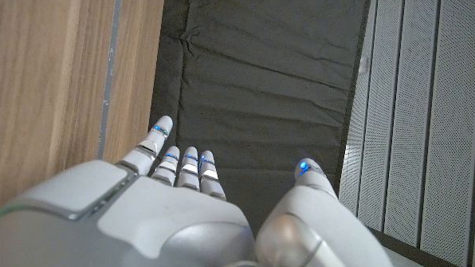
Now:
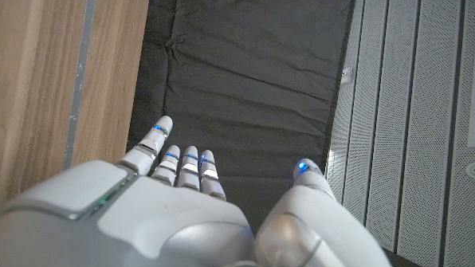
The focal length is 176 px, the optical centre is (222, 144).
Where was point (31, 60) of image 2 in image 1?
[73, 38]
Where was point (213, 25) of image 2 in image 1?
[227, 15]
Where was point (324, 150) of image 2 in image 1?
[342, 141]
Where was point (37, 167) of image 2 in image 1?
[77, 148]
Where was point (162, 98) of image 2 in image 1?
[178, 91]
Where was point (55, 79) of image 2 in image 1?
[92, 60]
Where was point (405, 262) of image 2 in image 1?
[428, 258]
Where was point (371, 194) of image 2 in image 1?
[390, 189]
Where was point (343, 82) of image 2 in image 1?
[360, 71]
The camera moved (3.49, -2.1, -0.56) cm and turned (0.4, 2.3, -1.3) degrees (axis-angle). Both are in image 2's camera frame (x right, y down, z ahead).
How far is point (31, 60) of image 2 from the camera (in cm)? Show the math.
In image 1: (73, 38)
Lens distortion: small, but non-square pixels can throw off triangulation
Depth ≈ 16.2 cm
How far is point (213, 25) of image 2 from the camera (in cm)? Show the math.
In image 1: (227, 15)
Lens distortion: small, but non-square pixels can throw off triangulation
Depth ≈ 65.5 cm
